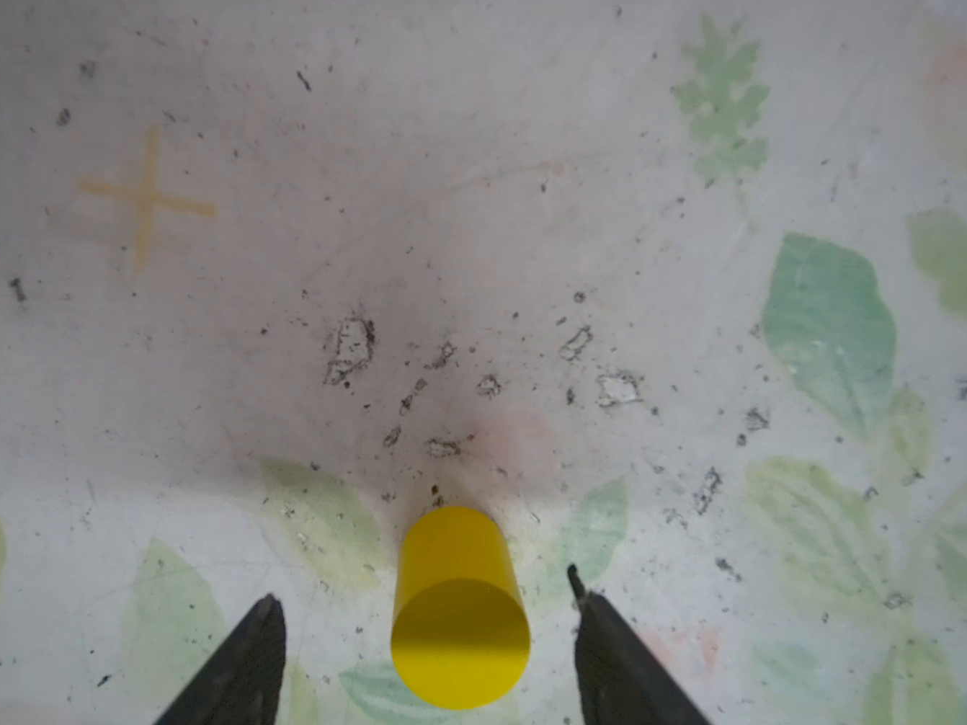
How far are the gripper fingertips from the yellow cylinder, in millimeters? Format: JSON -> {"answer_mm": 14}
